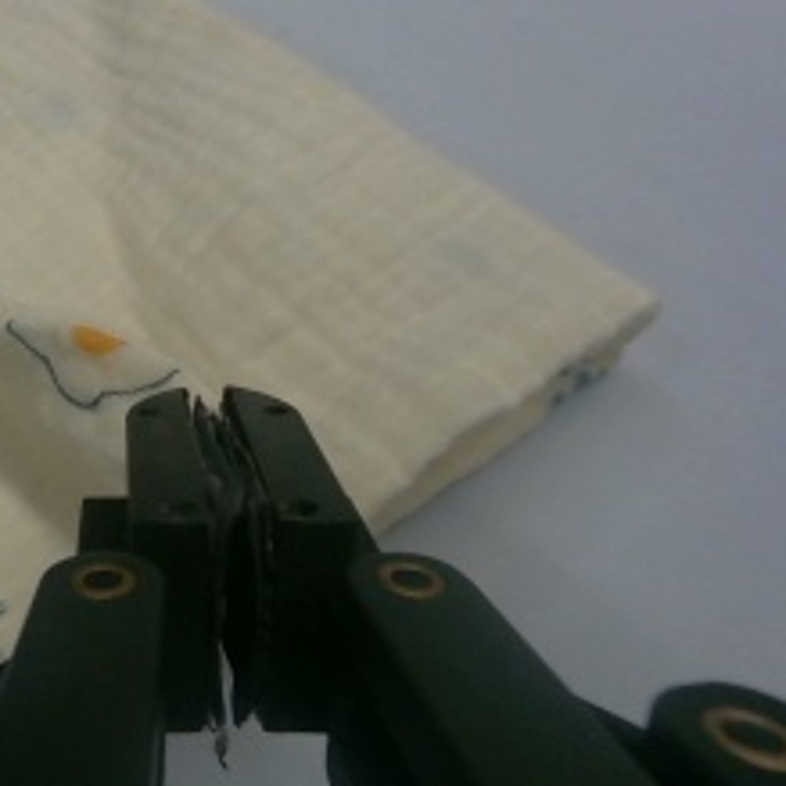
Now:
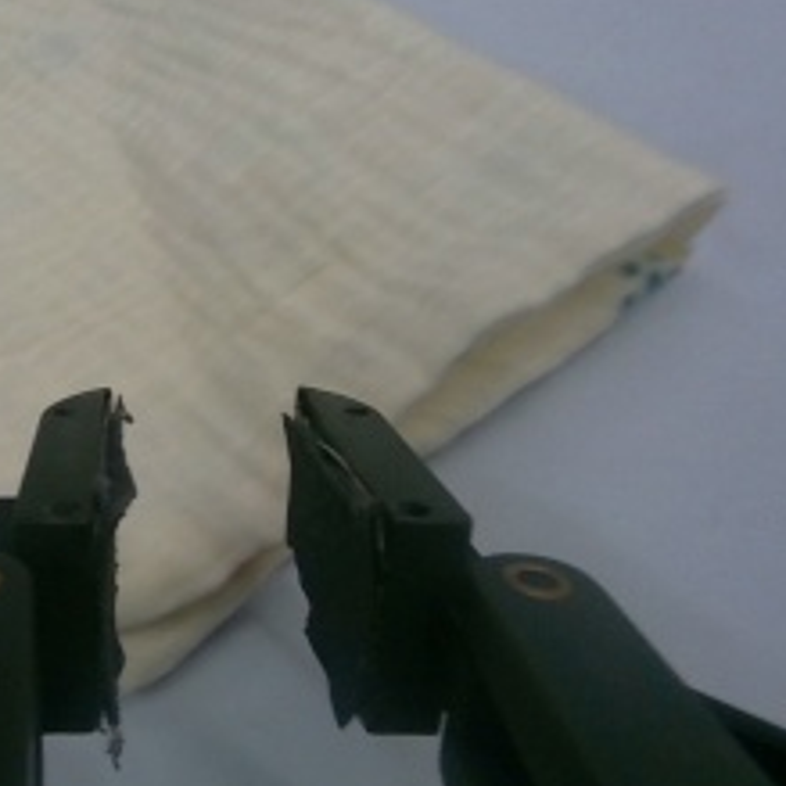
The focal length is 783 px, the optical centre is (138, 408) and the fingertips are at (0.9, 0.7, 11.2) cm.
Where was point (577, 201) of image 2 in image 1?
[538, 300]
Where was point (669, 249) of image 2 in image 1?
[604, 353]
